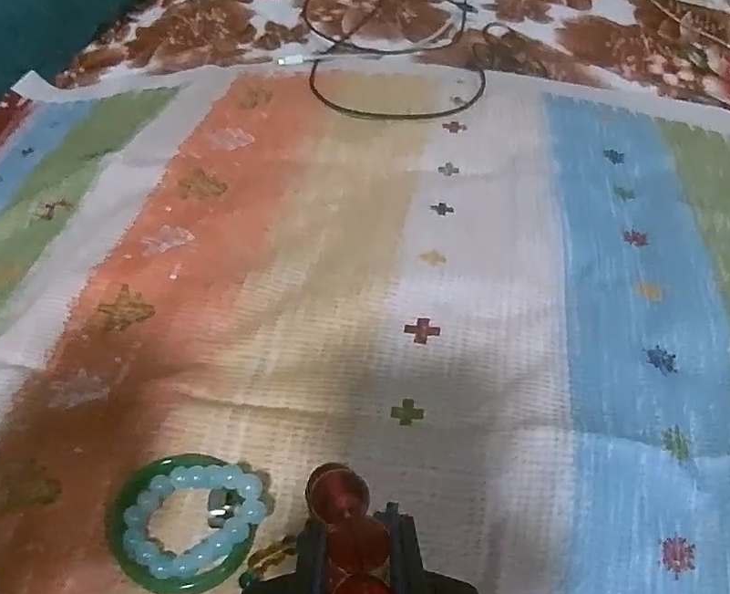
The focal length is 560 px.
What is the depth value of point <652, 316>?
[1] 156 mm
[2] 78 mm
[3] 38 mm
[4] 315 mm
4
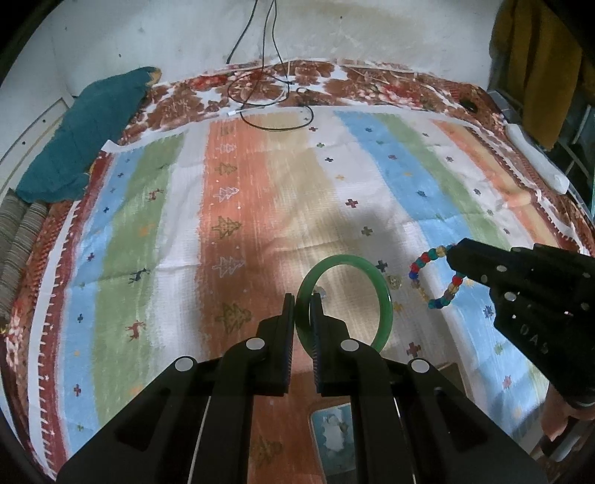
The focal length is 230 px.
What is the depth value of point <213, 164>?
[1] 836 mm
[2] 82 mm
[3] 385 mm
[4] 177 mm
3
